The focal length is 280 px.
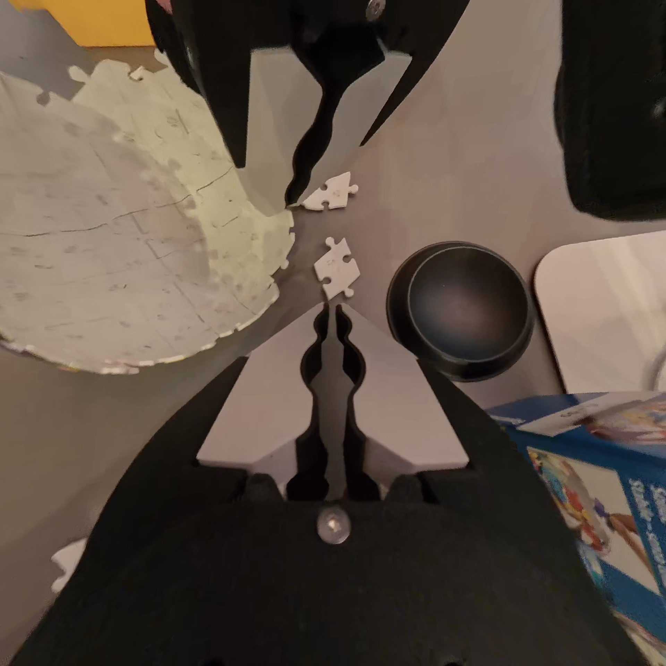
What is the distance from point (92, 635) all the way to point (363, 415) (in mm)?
59

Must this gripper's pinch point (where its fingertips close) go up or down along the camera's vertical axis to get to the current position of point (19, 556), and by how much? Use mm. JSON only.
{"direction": "down", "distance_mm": 136}

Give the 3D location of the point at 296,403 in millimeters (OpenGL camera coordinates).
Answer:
(-10, -20, -78)

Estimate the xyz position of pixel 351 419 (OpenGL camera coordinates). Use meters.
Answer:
(0.005, -0.023, -0.074)

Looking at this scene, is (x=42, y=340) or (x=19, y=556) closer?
(x=42, y=340)

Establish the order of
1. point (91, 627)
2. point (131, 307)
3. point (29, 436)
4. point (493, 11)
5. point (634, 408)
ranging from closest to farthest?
1. point (91, 627)
2. point (634, 408)
3. point (131, 307)
4. point (29, 436)
5. point (493, 11)

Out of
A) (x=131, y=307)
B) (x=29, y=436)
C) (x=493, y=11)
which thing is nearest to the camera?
(x=131, y=307)

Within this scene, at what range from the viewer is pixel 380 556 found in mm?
46

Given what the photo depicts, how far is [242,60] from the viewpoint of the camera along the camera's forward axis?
0.241 ft

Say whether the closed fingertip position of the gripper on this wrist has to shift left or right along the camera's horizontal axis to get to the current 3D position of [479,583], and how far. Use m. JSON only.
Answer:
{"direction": "right", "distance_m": 0.022}

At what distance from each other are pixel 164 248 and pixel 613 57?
184 millimetres

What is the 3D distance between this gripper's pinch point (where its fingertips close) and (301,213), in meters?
0.082

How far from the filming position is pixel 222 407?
0.077 m

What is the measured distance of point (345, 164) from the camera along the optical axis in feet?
0.658

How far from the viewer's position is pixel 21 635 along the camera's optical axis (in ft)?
0.470

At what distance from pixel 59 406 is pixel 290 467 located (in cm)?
18.2

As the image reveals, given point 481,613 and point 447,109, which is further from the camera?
point 447,109

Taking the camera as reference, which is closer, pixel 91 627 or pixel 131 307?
pixel 91 627

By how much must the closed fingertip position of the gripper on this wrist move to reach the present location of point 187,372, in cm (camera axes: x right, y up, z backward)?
(-9.0, -3.9, -1.9)

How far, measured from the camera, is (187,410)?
0.076 metres

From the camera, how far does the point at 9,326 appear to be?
96mm

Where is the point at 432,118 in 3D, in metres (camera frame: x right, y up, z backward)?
(0.074, 0.160, -0.208)

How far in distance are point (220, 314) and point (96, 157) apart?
0.093 m

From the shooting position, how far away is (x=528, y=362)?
0.559ft

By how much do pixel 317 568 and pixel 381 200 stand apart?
202 millimetres

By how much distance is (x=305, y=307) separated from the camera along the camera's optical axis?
0.590 feet

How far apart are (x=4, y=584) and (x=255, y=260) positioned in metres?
0.219
